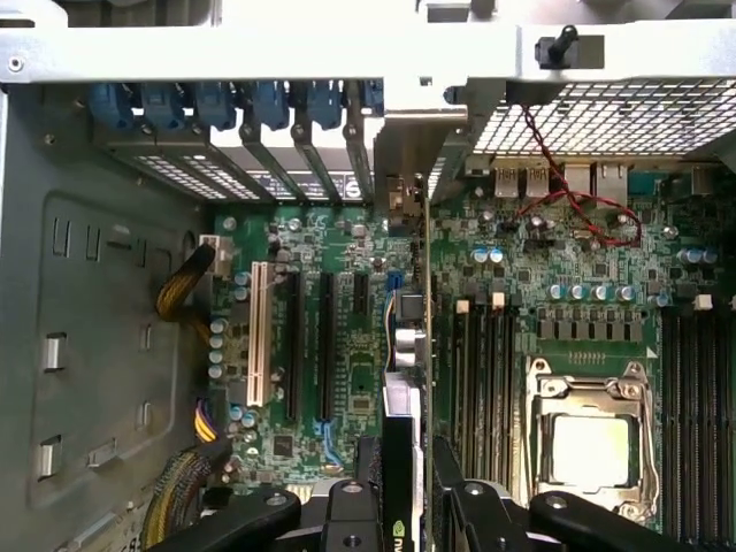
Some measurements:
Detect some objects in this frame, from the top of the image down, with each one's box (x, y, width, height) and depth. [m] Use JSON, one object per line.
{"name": "blue plastic clip", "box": [252, 80, 38, 50], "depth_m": 0.161}
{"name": "blue plastic clip", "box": [307, 80, 35, 50], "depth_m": 0.159}
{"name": "blue plastic clip", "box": [361, 80, 23, 36], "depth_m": 0.165}
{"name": "blue plastic clip", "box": [194, 82, 42, 49], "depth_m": 0.162}
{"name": "blue plastic clip", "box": [140, 83, 45, 48], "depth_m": 0.164}
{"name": "blue plastic clip", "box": [89, 84, 44, 46], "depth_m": 0.165}
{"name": "green motherboard", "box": [210, 172, 526, 370], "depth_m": 0.269}
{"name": "black yellow cable bundle", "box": [155, 244, 60, 98], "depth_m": 0.219}
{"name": "blue plastic clip", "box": [386, 270, 18, 22], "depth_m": 0.271}
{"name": "black yellow cable bundle", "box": [194, 399, 24, 44], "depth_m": 0.246}
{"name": "blue cable", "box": [321, 422, 22, 45], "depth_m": 0.264}
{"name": "black yellow cable bundle", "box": [141, 439, 91, 111], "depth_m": 0.203}

